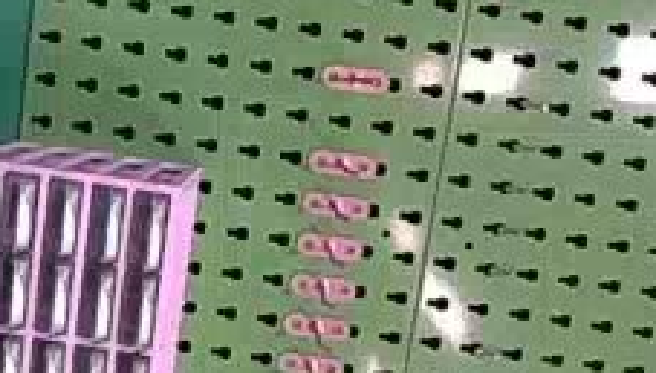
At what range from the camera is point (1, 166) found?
0.558 meters

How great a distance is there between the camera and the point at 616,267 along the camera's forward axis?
2.571ft

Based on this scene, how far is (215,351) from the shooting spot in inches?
30.80

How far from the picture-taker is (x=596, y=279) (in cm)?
78.4

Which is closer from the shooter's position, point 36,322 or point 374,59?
point 36,322

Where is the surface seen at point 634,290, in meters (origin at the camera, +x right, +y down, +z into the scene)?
(0.360, 0.121, 0.790)

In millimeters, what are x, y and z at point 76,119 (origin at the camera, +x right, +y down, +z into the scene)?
(-296, -78, 703)

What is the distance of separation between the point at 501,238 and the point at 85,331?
477mm

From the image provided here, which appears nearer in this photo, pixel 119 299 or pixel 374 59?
pixel 119 299

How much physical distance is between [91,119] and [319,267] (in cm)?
32.2

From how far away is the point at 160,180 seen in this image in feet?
1.963

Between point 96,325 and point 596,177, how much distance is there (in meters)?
0.579

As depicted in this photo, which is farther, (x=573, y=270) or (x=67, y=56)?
(x=573, y=270)

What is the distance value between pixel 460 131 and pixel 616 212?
0.682 ft

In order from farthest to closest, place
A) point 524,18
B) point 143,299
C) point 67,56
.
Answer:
point 524,18
point 67,56
point 143,299

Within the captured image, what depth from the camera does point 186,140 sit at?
2.358 ft

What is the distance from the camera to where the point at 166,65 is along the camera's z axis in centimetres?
70.2

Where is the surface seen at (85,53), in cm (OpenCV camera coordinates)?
(-28.3, -15.4, 69.2)

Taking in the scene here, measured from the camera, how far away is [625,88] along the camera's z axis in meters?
0.747

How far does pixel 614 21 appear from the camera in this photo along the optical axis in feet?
2.404

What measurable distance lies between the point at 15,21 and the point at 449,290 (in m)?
0.587

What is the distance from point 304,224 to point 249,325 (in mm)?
141

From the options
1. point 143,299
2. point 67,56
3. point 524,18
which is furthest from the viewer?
point 524,18
